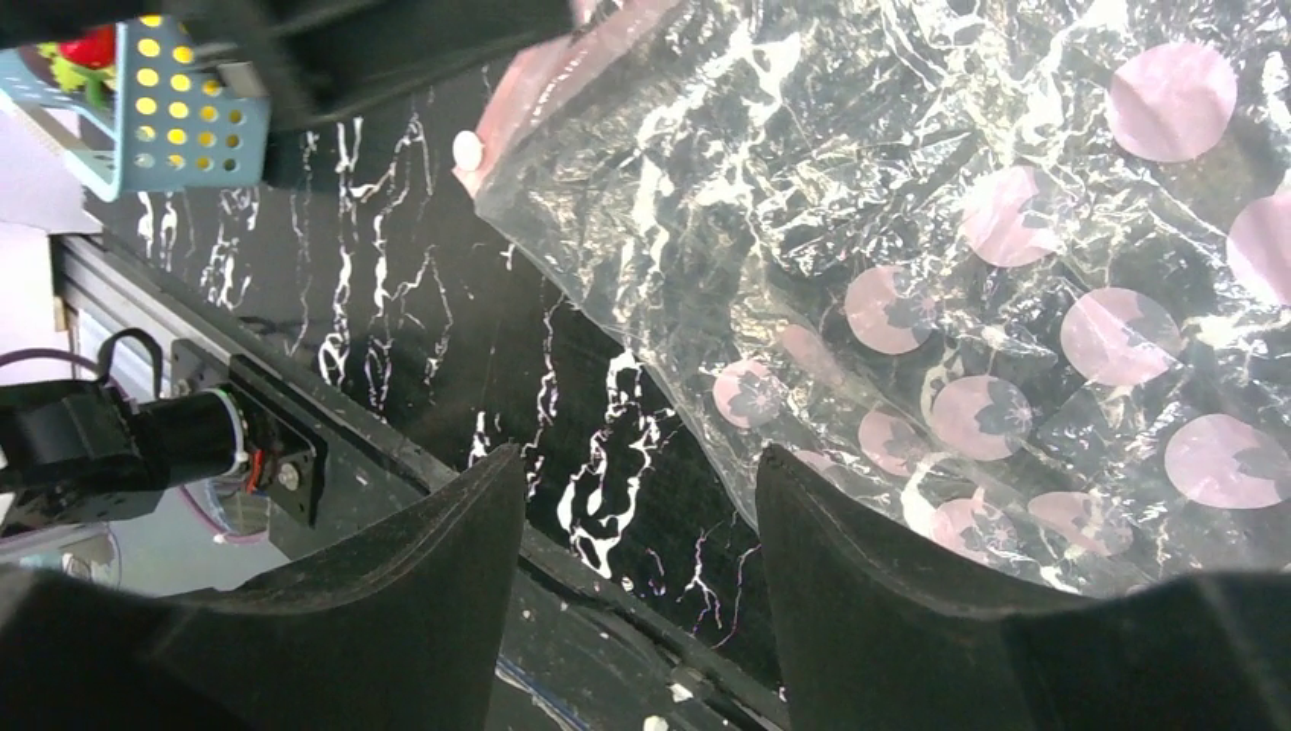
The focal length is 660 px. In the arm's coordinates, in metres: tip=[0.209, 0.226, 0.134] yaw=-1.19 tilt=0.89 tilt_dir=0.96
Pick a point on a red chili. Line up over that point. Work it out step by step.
Red chili: at (92, 57)
Going straight down, the gripper lands at: (817, 378)
Error right in the image ≈ -0.413 m
Error up in the image ≈ 0.164 m
Image right, in the arm's axes = (cos(yaw), sin(yaw)) = (cos(-1.19), sin(-1.19)) = (0.372, -0.928)
Image up, in the arm's axes = (-sin(yaw), cos(yaw)) = (0.928, 0.372)
Move = error right · image right + error up · image up = -0.413 · (0.372, -0.928) + 0.164 · (0.928, 0.372) = (-0.001, 0.444) m
Target = tip + move = (0.209, 0.226) + (-0.001, 0.444) = (0.208, 0.670) m
Length of the move = √((-0.001)² + 0.444²) = 0.444 m
Lined up before the move (within 0.02 m)? 0.444 ≥ 0.02, so no
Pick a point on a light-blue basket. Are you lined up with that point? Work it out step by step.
Light-blue basket: at (186, 130)
Going straight down, the gripper lands at: (817, 378)
Error right in the image ≈ -0.347 m
Error up in the image ≈ 0.118 m
Image right, in the arm's axes = (cos(yaw), sin(yaw)) = (cos(-1.19), sin(-1.19)) = (0.372, -0.928)
Image up, in the arm's axes = (-sin(yaw), cos(yaw)) = (0.928, 0.372)
Move = error right · image right + error up · image up = -0.347 · (0.372, -0.928) + 0.118 · (0.928, 0.372) = (-0.020, 0.366) m
Target = tip + move = (0.209, 0.226) + (-0.020, 0.366) = (0.189, 0.592) m
Length of the move = √((-0.020)² + 0.366²) = 0.367 m
Lined up (within 0.02 m)? 0.367 ≥ 0.02, so no
